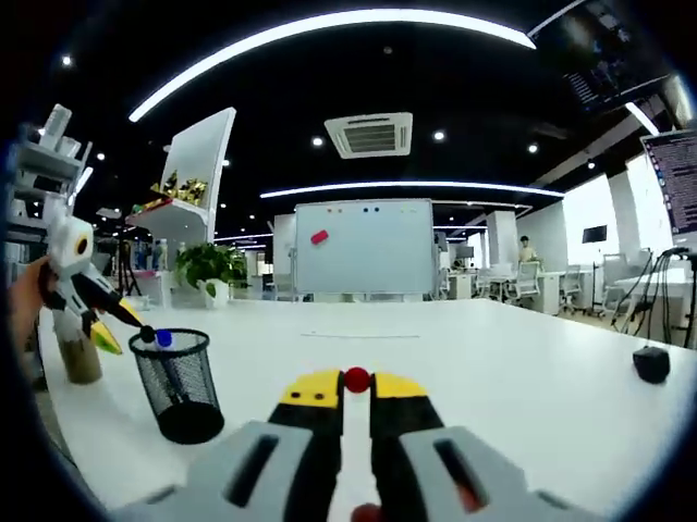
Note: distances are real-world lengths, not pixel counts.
- how far is it point (231, 395) to point (277, 226)
Roughly is fine. Write numbers in words.
- five hundred thirty-seven centimetres
- Identify the one closer to the camera: point (478, 144) or point (357, 331).
- point (357, 331)
- depth from camera for point (417, 398)
Roughly is fine. Write numbers in words.
- eight centimetres
